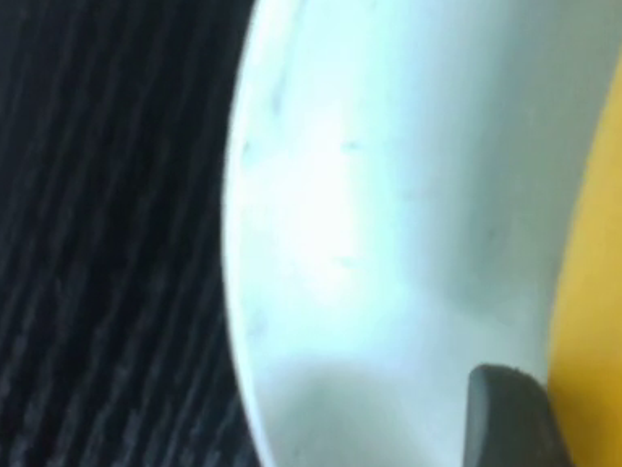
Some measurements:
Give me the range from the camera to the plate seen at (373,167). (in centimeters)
about 13 centimeters
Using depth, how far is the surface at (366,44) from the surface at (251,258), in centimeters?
about 3 centimeters
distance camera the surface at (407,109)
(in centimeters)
about 13 centimeters
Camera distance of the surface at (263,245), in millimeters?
about 124 millimeters
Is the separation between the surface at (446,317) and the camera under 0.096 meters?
no
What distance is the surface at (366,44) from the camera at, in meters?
about 0.12 meters
